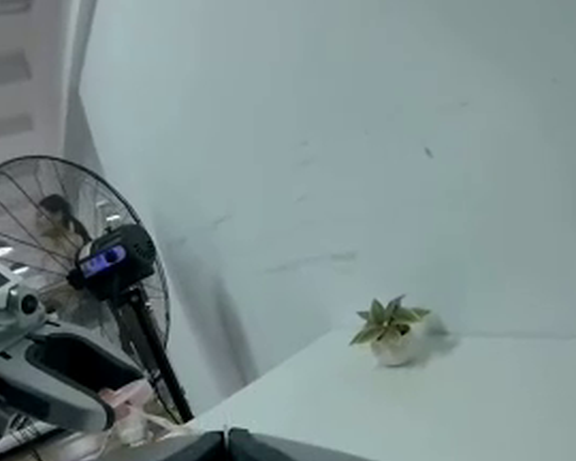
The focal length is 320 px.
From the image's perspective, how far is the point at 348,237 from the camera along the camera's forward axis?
1.766ft

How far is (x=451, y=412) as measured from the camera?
11.13 inches

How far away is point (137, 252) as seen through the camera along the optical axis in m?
0.758

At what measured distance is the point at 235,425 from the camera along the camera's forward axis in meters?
0.369

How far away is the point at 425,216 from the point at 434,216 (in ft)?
0.040

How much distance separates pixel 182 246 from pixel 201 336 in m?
0.366

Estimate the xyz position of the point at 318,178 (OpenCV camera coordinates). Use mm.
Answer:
(53, -88, 551)

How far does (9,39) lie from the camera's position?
7.113ft

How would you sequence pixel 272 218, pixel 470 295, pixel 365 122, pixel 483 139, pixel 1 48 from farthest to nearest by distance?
pixel 1 48
pixel 272 218
pixel 365 122
pixel 470 295
pixel 483 139

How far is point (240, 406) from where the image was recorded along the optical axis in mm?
416

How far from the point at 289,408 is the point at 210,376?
0.960 meters

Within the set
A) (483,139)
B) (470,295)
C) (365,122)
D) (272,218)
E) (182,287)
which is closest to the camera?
(483,139)

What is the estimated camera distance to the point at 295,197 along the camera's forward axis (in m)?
0.604

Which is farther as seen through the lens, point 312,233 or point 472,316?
point 312,233

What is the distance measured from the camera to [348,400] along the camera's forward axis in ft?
1.192

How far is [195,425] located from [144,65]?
0.996 meters

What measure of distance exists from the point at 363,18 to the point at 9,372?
1.793 ft

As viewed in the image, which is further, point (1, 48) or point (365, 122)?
point (1, 48)

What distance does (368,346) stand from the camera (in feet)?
1.609

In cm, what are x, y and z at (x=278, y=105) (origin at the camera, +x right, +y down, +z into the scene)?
(-1.3, -22.4, 57.0)

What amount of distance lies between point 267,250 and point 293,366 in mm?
275

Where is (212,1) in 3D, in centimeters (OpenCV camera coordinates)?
(-14.0, -48.6, 60.4)

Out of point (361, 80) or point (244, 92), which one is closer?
point (361, 80)
